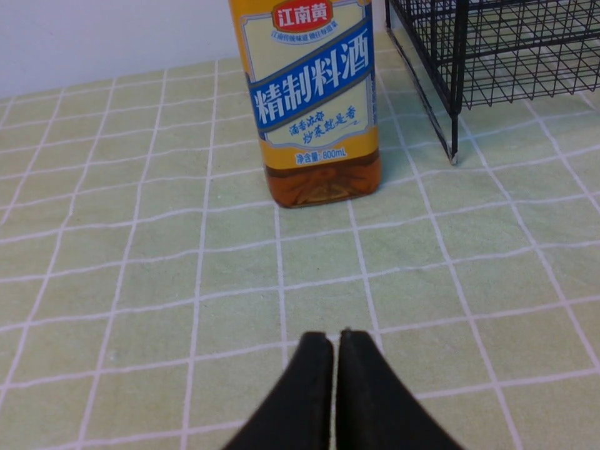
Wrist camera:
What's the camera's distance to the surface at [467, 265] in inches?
12.2 inches

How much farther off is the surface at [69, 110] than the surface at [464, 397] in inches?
10.2 inches

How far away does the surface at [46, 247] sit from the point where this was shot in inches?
14.7 inches

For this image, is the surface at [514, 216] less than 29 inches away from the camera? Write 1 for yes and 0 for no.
1

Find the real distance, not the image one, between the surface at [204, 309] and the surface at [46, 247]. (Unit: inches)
5.1 inches

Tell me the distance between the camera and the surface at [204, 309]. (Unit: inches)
12.3 inches

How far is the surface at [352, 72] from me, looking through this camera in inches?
12.4 inches

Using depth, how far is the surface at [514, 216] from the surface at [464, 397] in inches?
5.1 inches

